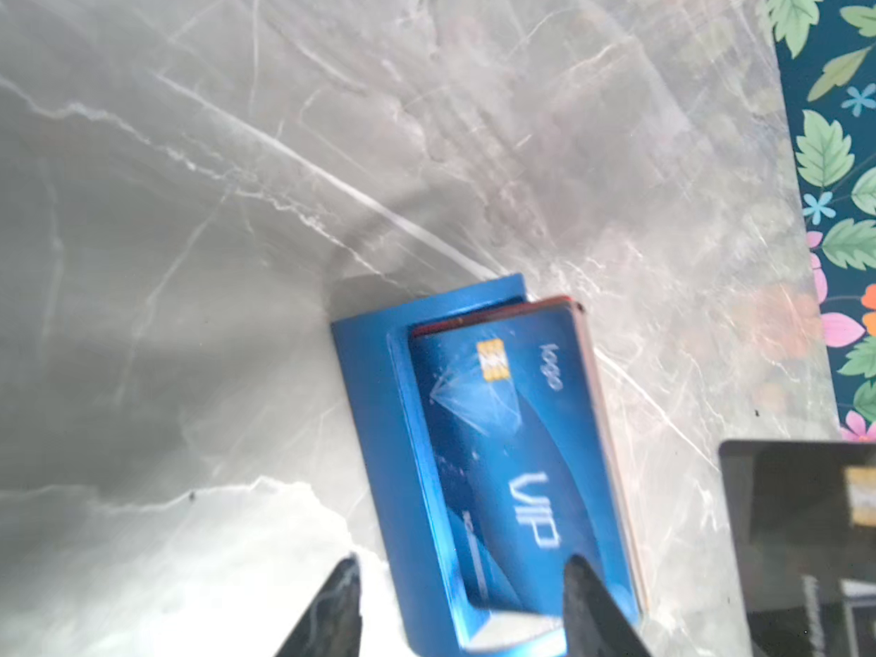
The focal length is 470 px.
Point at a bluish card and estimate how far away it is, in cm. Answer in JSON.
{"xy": [504, 369], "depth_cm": 12.9}
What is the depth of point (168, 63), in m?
0.126
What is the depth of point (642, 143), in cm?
28.4
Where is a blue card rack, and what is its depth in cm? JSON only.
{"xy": [443, 622], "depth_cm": 14.0}
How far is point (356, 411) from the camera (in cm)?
14.7
